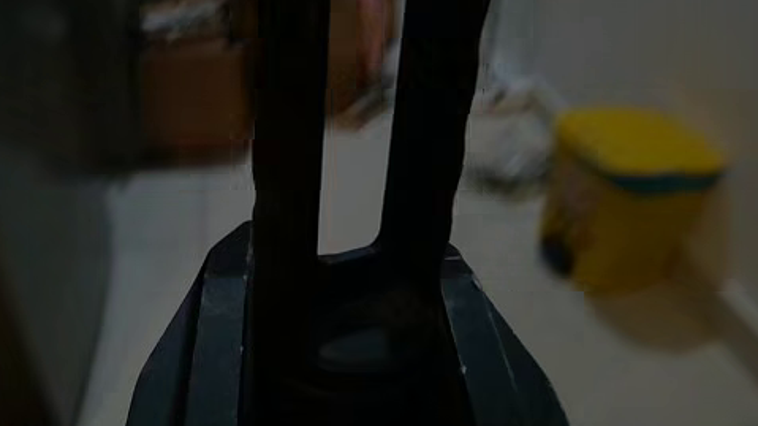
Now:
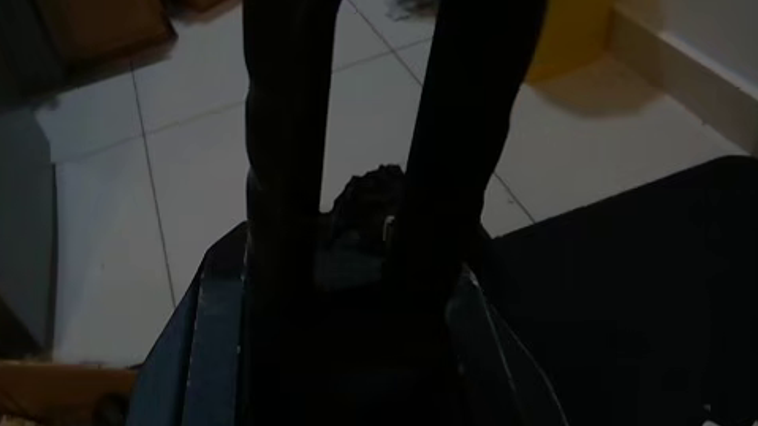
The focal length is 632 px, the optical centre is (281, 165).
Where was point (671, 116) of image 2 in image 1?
[721, 367]
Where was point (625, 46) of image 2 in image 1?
[685, 282]
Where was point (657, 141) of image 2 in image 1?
[703, 391]
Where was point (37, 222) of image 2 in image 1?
[92, 315]
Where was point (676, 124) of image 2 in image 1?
[725, 377]
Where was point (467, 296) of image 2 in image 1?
on the gripper
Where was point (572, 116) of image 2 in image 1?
[621, 339]
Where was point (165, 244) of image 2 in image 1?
hidden
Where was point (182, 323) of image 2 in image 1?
on the gripper
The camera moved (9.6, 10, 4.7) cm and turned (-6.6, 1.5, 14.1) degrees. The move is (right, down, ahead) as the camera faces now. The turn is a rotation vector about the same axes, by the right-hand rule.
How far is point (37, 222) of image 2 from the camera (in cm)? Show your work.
Same point in image 1: (92, 315)
Lens distortion: small
Corrected for the turn = (92, 315) rotated by (6.6, -1.5, -14.1) degrees = (112, 284)
Parallax in x = 112 - 37 = 75 px
Pixels from centre = 112 - 281 = -169 px
Depth = (focal length * move right - pixels from centre * move ahead) / parallax = (632 * 9.6 - (-169) * 4.7) / 75 = (6067.2 - (-794.3)) / 75 = 6861.5 / 75 = 91.5 cm
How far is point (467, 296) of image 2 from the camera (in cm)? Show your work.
Same point in image 1: it moves with the camera, so can't triangulate
Depth ~ 7.7 cm
